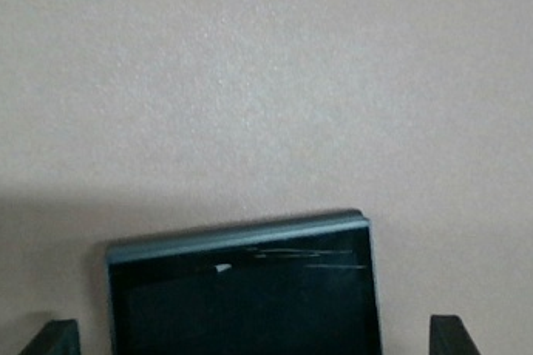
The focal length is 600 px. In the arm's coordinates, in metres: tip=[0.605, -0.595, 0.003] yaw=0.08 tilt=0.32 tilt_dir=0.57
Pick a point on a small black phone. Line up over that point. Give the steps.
Small black phone: pixel (247, 346)
Spot straight below the gripper: (257, 329)
Gap right in the image: about -0.002 m
Gap up in the image: about -0.004 m
Image right, in the arm's axes = (cos(yaw), sin(yaw)) = (cos(0.08), sin(0.08)) = (0.997, 0.080)
Image up, in the arm's axes = (-sin(yaw), cos(yaw)) = (-0.080, 0.997)
Move = gap right * image right + gap up * image up = -0.002 * (0.997, 0.080) + (-0.004) * (-0.080, 0.997) = (-0.002, -0.004) m
Goal = tip + move = (0.605, -0.595) + (-0.002, -0.004) = (0.603, -0.599) m
Length of the move = sqrt((-0.002)^2 + (-0.004)^2) = 0.004 m
Lined up before moving (within 0.02 m)? 0.004 < 0.02, so yes
